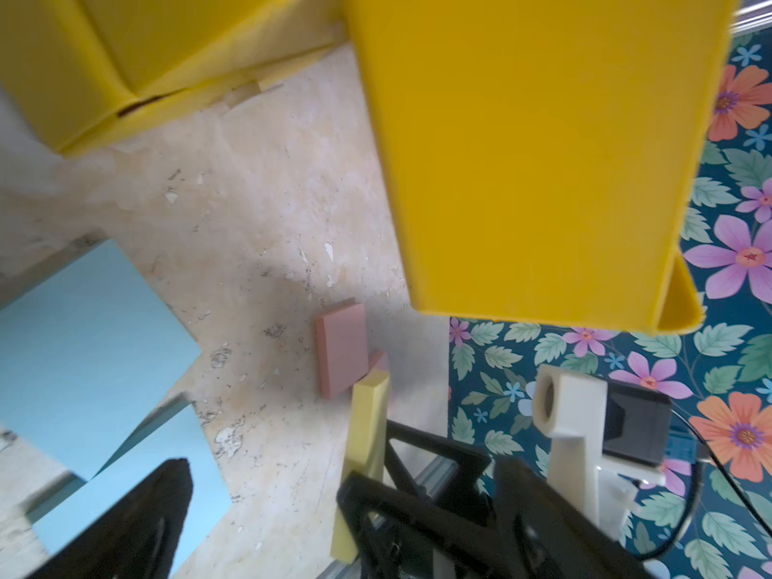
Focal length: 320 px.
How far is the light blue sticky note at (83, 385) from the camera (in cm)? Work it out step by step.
Physical size ≈ 7.5 cm
Endpoints: (13, 301), (126, 437)
Size in pixels = √((126 − 13)² + (437 − 301)²) = 177 px
Depth = focal length × physical size ÷ size in pixels = 320 × 7.5 ÷ 177 = 13.6 cm
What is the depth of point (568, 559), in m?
0.07
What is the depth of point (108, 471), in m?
0.16
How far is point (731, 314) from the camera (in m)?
0.53
